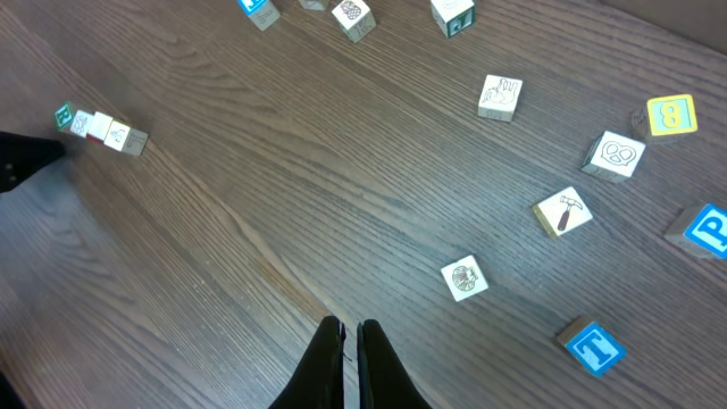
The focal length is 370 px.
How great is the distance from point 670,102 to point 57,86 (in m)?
0.72

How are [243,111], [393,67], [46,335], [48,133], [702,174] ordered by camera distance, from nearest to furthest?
[702,174] → [393,67] → [243,111] → [46,335] → [48,133]

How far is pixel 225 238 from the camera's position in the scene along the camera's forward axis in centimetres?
40.9

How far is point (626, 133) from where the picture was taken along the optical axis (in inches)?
12.22

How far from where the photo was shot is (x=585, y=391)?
0.29m

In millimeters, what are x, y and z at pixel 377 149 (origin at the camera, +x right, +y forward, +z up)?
(18, 372, 54)

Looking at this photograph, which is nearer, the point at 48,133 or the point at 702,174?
the point at 702,174

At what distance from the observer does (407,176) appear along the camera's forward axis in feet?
1.18

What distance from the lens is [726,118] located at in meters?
0.29

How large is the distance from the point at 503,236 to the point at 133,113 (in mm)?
469

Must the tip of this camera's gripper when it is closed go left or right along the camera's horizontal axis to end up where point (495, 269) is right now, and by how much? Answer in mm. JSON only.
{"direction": "right", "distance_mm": 120}

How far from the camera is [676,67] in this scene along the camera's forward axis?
1.004ft

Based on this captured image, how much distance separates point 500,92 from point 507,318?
195 millimetres

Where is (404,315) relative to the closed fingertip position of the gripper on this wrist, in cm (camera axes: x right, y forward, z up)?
(4.2, 24.8, -7.0)

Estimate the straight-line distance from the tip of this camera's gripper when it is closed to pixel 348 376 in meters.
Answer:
0.28

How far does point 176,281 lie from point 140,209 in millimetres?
105

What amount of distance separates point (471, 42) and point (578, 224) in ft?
0.65

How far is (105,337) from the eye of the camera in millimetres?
440

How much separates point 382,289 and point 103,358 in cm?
35.5

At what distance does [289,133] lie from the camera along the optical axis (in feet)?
1.32

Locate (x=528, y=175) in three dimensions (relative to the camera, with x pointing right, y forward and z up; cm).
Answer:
(15.0, 32.8, 2.4)

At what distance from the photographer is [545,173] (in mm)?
324

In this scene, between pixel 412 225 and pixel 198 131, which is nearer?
pixel 412 225

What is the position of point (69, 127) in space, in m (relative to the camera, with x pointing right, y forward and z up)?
(-0.370, 0.465, 0.096)

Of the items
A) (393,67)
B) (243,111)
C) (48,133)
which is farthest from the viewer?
(48,133)

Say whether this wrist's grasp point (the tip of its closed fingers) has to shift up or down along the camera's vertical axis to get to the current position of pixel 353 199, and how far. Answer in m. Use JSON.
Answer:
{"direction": "up", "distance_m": 0.038}

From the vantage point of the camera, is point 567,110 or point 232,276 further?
point 232,276
